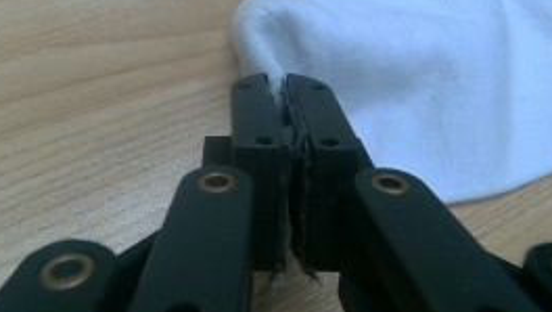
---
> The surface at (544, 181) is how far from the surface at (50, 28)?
They're about 13.7 centimetres apart.
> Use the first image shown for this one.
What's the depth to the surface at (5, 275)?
9.1 centimetres or so.
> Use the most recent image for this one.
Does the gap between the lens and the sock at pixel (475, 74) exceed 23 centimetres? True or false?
false
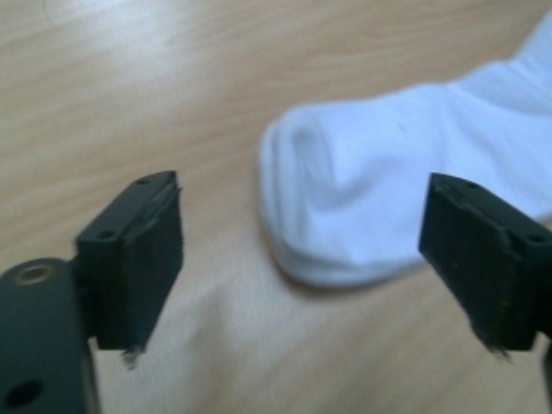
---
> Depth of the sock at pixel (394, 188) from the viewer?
Roughly 16.6 centimetres from the viewpoint.
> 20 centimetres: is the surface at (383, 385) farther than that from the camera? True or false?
false
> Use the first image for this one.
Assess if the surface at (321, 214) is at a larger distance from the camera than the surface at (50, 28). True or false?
false
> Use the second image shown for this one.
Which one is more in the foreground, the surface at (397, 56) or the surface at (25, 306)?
The surface at (25, 306), I think.
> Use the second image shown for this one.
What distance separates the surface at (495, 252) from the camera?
Looks like 7.6 centimetres.
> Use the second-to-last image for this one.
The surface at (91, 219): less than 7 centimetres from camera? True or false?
false
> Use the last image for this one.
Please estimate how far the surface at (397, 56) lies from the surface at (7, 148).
About 20.1 centimetres apart.
